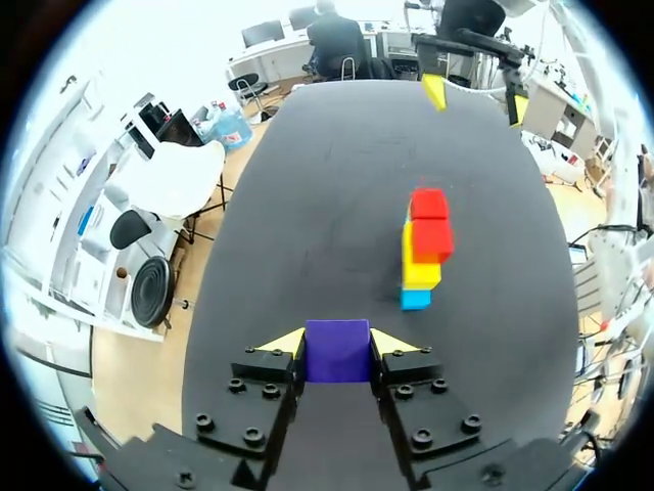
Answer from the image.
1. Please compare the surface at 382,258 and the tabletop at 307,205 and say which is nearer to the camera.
The surface at 382,258.
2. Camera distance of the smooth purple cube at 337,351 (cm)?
10.1 centimeters.
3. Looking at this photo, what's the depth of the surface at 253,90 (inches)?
61.1 inches.
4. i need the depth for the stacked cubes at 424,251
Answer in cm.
16.4 centimeters.
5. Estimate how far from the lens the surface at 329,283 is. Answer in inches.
11.3 inches.
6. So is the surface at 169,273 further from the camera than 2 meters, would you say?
No.
